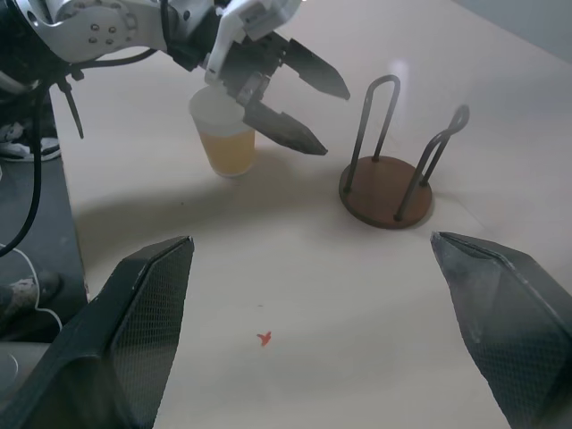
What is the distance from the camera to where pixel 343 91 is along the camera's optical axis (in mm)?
340

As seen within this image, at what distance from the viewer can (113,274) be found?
0.072 meters

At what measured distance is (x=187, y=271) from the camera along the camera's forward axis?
0.314 feet

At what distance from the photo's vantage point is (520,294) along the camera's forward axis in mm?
67

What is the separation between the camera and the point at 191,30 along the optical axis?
0.274 m

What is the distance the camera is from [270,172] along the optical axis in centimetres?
41.8

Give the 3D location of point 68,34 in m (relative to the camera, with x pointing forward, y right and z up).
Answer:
(0.257, -0.157, 0.132)

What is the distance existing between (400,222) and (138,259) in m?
0.335

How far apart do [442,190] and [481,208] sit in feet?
0.147

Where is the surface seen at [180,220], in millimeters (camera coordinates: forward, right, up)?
(376, -106, -7)

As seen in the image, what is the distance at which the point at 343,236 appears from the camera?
36.6 cm

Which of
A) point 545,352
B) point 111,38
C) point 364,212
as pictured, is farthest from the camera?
point 364,212

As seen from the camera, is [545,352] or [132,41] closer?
[545,352]

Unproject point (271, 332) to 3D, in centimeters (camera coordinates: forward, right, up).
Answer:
(30.0, -0.8, -10.1)

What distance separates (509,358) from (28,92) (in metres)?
0.355

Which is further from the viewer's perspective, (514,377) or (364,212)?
(364,212)

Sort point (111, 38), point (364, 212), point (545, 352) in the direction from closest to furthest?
point (545, 352) → point (111, 38) → point (364, 212)

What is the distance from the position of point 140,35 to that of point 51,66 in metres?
0.075

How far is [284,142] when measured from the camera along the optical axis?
29.9 cm

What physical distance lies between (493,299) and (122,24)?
0.298 meters

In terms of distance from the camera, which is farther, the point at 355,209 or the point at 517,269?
the point at 355,209

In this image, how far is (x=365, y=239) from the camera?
364 millimetres

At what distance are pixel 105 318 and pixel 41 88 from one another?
30.8 cm
